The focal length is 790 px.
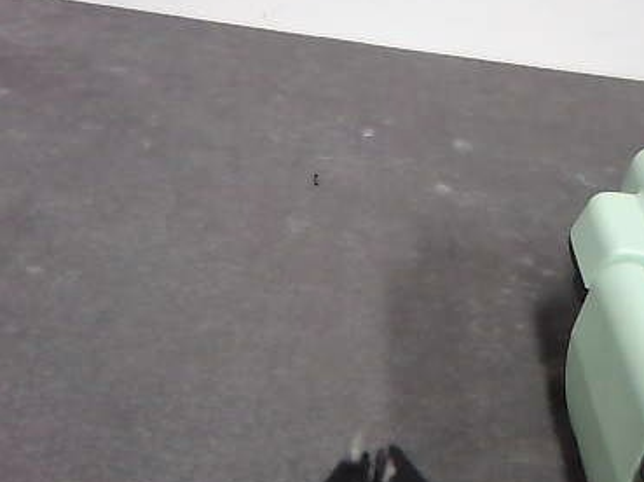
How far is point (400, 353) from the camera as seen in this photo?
33.1cm

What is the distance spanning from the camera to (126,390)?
0.297 metres

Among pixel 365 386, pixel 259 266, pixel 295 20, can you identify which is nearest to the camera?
pixel 365 386

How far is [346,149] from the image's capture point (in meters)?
0.504

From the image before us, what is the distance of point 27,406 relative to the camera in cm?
28.6

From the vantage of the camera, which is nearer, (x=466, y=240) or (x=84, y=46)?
(x=466, y=240)

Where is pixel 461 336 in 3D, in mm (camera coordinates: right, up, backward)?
(62, -42, -345)

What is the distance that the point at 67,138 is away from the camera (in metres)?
0.475

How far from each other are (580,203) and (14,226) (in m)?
0.312

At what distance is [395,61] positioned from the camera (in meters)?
0.670

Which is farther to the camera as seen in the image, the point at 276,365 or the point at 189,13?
the point at 189,13

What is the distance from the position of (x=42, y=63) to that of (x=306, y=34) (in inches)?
9.01

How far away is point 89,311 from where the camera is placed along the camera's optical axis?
336 mm

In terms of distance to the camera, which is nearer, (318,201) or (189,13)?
(318,201)

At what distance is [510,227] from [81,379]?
9.61 inches

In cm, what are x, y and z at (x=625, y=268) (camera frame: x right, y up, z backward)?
(10.3, -0.9, -26.3)

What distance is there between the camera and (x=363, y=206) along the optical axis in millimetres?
439

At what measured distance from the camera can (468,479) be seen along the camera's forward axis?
27.3cm

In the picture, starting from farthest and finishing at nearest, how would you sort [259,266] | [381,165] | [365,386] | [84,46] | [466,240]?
[84,46], [381,165], [466,240], [259,266], [365,386]

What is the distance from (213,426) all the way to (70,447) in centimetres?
4.8

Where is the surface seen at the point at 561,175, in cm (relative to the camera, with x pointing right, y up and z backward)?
(15.4, 4.2, -50.3)

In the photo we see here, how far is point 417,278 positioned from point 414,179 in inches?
4.33

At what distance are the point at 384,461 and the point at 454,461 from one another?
17.4cm
